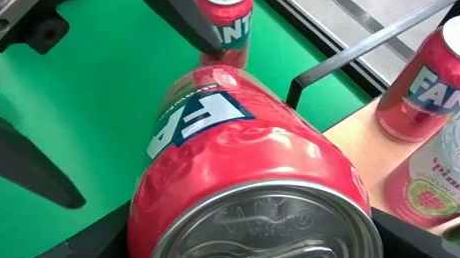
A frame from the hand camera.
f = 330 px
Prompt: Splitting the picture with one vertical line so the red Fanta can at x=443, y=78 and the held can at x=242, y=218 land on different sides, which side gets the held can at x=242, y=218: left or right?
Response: left

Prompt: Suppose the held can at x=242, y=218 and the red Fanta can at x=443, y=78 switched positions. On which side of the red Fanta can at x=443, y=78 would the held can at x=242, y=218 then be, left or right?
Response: right

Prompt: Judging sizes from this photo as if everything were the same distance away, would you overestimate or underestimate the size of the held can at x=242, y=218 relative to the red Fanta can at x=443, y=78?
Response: overestimate

